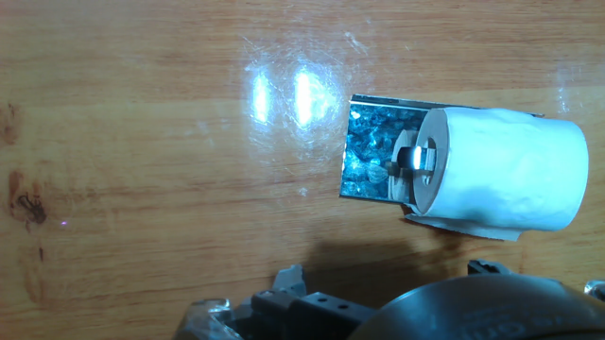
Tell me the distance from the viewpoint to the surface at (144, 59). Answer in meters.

It's roughly 0.423 m from the lens.

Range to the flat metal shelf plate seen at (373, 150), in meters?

0.419 m or so.

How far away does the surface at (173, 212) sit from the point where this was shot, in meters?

Looks like 0.427 m.

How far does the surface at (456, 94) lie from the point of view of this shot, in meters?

About 0.423 m.

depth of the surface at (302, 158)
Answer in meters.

That's 0.425 m.

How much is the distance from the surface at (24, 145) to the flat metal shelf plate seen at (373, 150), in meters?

The distance is about 0.346 m.

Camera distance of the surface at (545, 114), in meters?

It's about 0.423 m away.

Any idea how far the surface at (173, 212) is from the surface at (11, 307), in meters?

Roughly 0.191 m.

